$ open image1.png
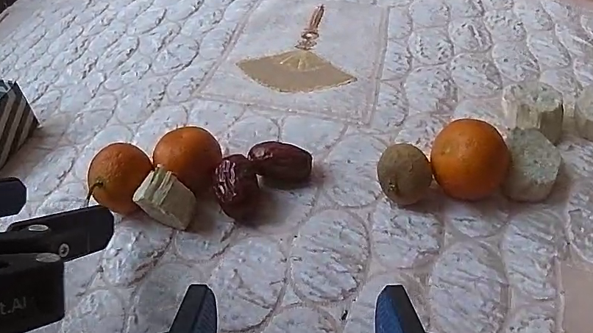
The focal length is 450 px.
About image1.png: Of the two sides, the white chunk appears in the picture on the left.
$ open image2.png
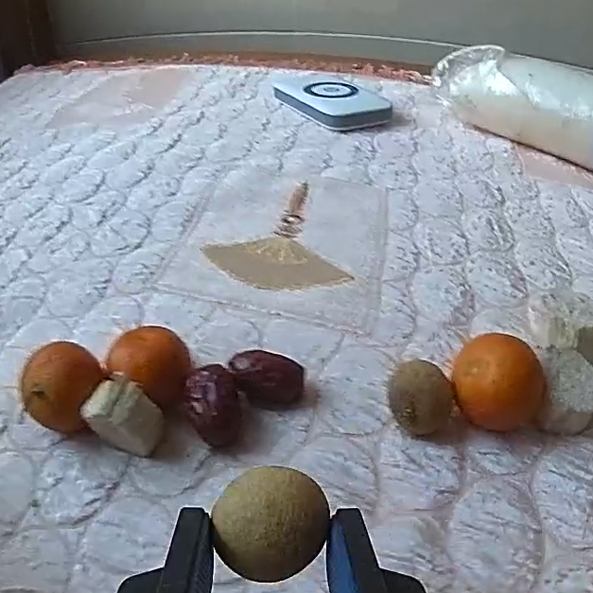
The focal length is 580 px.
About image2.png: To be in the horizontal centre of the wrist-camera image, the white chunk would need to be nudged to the right.
